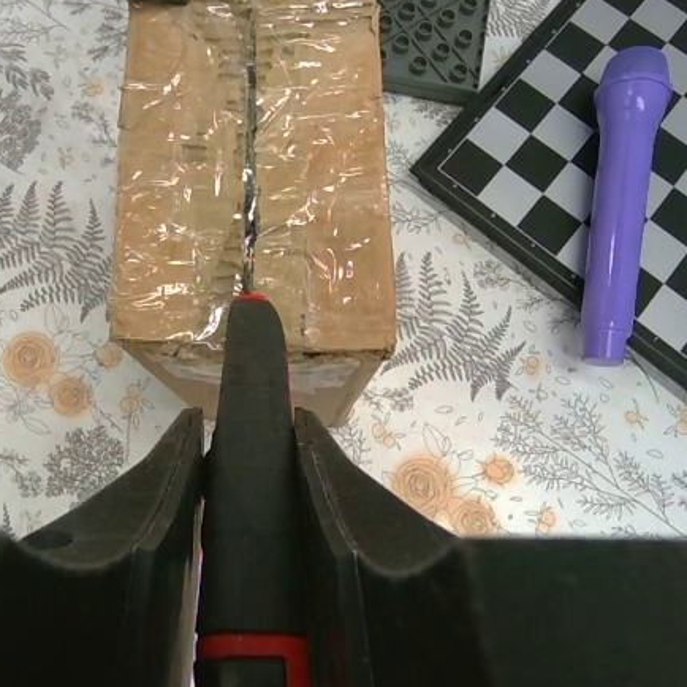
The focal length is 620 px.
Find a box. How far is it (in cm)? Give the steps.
Position in the image: (254, 146)
Endpoints: (117, 199), (387, 199)
Size in the image = 387 - 117 = 270 px
Actual size ≈ 10.4 cm
Depth = focal length * actual size / size in the image = 620 * 10.4 / 270 = 23.9 cm
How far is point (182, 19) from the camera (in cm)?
26.1
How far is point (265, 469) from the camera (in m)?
0.125
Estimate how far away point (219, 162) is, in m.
0.244
